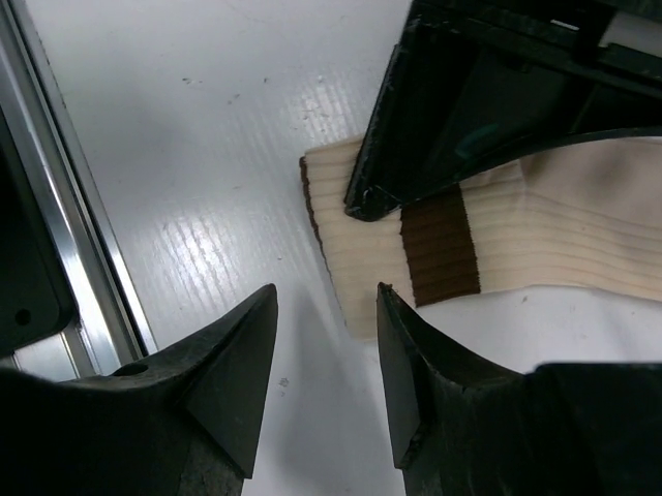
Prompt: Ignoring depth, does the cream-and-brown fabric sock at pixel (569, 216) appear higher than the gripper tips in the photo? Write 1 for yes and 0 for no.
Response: 1

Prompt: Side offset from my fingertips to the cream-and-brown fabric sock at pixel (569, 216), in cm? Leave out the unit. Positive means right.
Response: 11.7

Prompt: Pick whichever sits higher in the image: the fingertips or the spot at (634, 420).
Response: the fingertips

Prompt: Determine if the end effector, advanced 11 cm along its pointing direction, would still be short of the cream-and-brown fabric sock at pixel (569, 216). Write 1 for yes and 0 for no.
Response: 0

